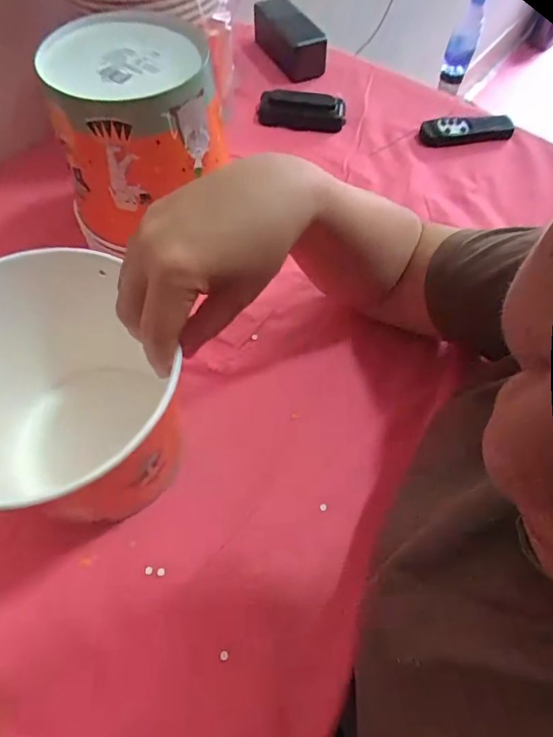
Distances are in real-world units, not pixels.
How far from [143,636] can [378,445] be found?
21.7 centimetres

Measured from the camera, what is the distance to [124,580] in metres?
0.327

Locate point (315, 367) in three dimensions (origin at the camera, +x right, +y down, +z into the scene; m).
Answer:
(0.034, -0.001, 0.412)

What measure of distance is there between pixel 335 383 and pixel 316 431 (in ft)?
0.151

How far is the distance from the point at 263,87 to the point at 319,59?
0.084 metres

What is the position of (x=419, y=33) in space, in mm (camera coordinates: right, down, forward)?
(312, -731, 1004)

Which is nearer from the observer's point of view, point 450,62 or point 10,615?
point 10,615

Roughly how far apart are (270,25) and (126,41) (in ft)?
1.170

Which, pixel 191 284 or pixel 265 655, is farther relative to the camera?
pixel 265 655

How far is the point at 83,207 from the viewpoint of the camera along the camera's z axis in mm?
413

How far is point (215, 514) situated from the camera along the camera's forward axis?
0.357 meters

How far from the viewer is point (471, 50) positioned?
49.27 inches

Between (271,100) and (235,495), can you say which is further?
(271,100)

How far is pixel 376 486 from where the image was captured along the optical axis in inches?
14.31

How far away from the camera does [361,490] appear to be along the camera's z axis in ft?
1.196

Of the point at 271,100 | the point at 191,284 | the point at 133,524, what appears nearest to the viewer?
the point at 191,284

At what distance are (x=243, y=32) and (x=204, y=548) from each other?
28.27 inches

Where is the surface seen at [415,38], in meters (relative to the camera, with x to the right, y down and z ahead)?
(0.306, -0.724, 1.009)

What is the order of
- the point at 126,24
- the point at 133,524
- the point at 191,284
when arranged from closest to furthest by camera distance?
1. the point at 191,284
2. the point at 133,524
3. the point at 126,24

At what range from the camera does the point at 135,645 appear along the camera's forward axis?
0.309 m

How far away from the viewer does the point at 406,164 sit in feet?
1.827

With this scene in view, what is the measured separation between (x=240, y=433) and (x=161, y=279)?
0.645ft

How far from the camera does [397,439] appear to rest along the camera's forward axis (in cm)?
37.3
